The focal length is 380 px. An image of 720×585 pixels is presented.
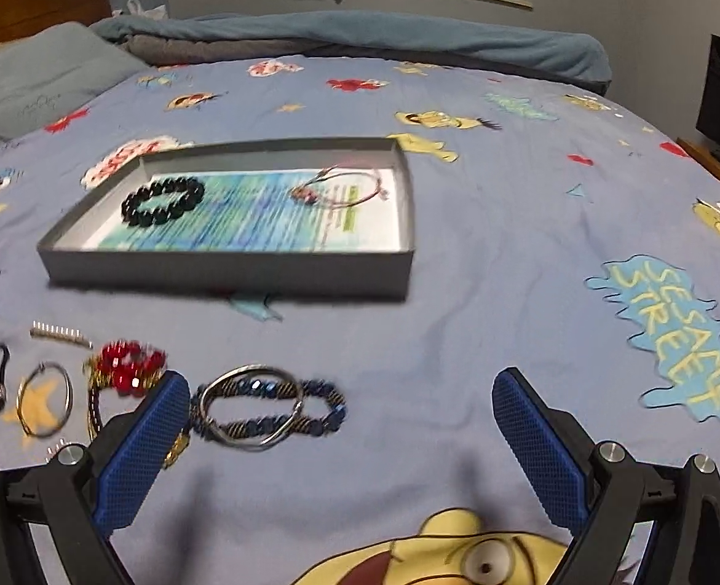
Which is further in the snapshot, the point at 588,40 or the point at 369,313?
the point at 588,40

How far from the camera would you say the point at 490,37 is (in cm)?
90.6

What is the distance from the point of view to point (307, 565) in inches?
4.49

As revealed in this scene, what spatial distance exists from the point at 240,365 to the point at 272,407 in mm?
33

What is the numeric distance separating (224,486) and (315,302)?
0.122 meters

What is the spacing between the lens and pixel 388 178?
0.347 meters

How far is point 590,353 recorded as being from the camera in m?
0.195

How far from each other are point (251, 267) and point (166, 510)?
14.3 centimetres

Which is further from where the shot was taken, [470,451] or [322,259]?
[322,259]

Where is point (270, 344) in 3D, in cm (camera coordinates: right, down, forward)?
(-4.8, 2.9, 20.1)

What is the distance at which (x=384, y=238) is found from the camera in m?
0.277

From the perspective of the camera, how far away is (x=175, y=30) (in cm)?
94.7

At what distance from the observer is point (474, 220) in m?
0.299

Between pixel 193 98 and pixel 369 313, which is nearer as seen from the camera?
pixel 369 313

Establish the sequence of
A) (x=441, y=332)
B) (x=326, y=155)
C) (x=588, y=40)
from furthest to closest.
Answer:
(x=588, y=40)
(x=326, y=155)
(x=441, y=332)

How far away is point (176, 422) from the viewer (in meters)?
0.098

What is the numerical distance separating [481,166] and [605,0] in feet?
7.703

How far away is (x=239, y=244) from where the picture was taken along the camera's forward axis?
0.276 metres

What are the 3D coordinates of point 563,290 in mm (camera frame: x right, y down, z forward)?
(142, 1, 236)

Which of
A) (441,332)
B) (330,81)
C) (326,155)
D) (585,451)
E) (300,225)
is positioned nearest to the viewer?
(585,451)

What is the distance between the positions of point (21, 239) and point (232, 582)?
15.64 inches

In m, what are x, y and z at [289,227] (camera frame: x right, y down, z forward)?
(-0.056, -0.051, 0.292)

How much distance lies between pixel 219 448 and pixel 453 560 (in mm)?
109
